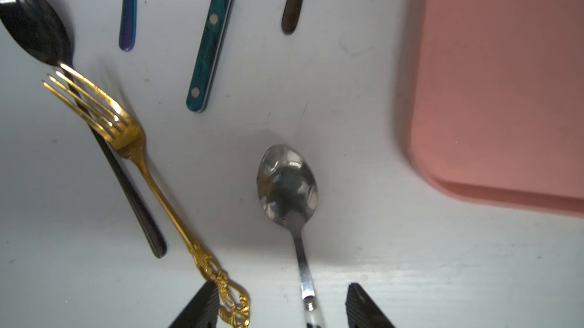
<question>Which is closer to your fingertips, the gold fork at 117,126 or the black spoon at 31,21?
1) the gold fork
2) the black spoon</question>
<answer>1)</answer>
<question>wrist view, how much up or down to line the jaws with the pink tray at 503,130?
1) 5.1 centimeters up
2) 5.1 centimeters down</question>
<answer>1)</answer>
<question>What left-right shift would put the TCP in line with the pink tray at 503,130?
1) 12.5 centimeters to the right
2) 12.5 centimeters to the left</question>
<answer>1)</answer>
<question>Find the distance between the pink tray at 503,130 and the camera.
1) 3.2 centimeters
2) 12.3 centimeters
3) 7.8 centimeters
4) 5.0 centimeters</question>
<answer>2)</answer>
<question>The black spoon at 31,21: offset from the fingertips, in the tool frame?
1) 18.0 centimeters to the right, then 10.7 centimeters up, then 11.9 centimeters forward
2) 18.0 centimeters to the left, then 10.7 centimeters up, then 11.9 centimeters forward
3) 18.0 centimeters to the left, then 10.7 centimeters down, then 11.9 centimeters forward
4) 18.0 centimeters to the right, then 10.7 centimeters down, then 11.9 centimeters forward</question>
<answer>2)</answer>
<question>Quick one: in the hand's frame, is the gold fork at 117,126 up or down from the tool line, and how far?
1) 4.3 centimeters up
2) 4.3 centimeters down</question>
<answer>1)</answer>
